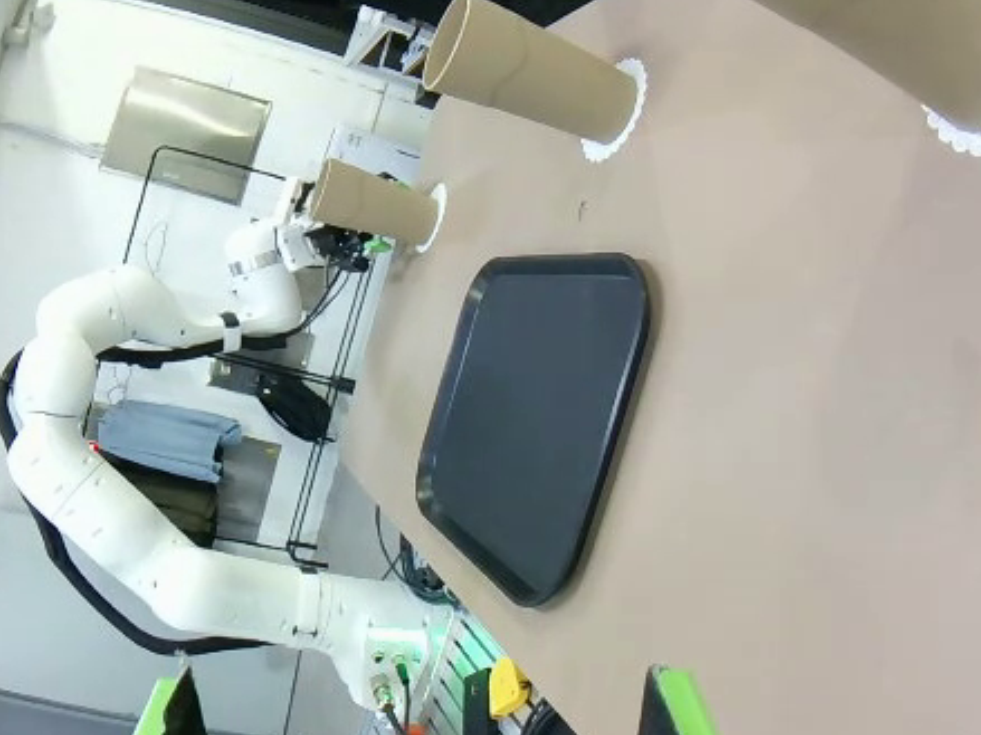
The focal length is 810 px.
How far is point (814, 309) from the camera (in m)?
0.378
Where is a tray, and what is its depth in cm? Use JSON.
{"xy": [550, 423], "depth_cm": 61.7}
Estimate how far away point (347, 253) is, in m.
1.133
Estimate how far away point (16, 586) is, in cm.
410.4
